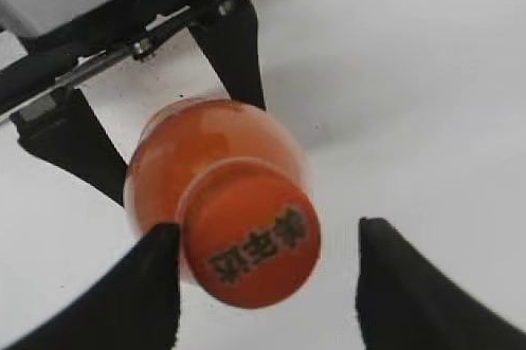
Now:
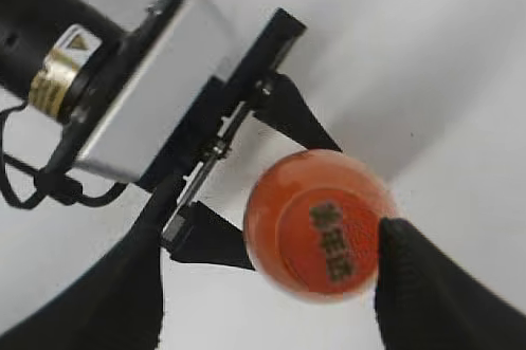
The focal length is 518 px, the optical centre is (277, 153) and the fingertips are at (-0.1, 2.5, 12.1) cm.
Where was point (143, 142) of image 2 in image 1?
out of view
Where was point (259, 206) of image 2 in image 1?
[165, 144]
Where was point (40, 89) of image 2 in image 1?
out of view
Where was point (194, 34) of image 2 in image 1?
out of view
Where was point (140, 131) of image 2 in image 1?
out of view
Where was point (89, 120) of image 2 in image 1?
out of view
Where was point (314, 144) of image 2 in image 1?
[243, 95]
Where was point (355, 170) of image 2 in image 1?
[291, 152]
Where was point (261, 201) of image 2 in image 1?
[170, 139]
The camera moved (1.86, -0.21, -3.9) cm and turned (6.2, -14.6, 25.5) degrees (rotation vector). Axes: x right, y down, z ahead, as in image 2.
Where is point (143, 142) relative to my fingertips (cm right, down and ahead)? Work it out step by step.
Match in image 1: out of view, so can't triangulate
Estimated depth ≈ 18.2 cm
Right of the camera = (x − centre x) × depth / focal length = (143 − 277) × 18.2 / 518 = -4.7 cm
Down from the camera = (y − centre y) × depth / focal length = (142 − 153) × 18.2 / 518 = -0.4 cm
Offset = (right, down, depth) − fingertips = (-4.7, -0.4, 18.2) − (-0.1, 2.5, 12.1) = (-4.6, -2.9, 6.1) cm
Between the fingers? no
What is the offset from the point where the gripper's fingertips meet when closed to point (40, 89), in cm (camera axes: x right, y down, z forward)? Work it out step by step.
Match in image 1: out of view, so can't triangulate
Estimated depth ≈ 23.6 cm
Right of the camera = (x − centre x) × depth / focal length = (40 − 277) × 23.6 / 518 = -10.8 cm
Down from the camera = (y − centre y) × depth / focal length = (89 − 153) × 23.6 / 518 = -2.9 cm
Offset = (right, down, depth) − fingertips = (-10.8, -2.9, 23.6) − (-0.1, 2.5, 12.1) = (-10.7, -5.4, 11.5) cm
Between the fingers? no
